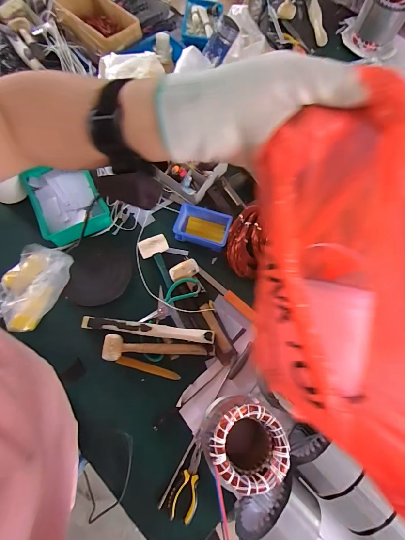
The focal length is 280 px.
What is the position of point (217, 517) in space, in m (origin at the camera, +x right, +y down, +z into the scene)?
(0.032, 0.521, 0.592)

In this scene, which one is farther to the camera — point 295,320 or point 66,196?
point 66,196

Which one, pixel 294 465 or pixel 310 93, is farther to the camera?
pixel 294 465

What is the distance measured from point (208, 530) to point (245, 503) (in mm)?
97

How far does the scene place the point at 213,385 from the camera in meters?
0.676

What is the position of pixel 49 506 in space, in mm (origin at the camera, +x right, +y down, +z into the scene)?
(-160, 246, 293)

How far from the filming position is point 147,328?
68.1cm

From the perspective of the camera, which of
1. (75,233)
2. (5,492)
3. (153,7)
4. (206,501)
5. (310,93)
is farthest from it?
(153,7)

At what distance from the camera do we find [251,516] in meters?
0.537

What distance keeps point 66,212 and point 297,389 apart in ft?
2.404

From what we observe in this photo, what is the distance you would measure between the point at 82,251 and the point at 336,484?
30.58 inches

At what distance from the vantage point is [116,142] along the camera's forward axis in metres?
0.239

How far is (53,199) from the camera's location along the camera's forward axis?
771 mm

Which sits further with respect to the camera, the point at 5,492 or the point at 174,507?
the point at 174,507

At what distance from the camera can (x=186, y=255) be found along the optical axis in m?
0.797

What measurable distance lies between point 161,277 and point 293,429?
0.480 meters

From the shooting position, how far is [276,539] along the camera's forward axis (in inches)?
18.74

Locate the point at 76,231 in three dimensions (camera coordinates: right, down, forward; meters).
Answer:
(-0.325, -0.098, 0.725)

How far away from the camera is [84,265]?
75.9cm

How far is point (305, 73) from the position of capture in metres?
0.182

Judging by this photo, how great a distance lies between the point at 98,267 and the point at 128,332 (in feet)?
0.670

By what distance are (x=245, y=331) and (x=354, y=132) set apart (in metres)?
0.583

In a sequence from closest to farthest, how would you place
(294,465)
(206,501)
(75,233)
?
(294,465) → (206,501) → (75,233)
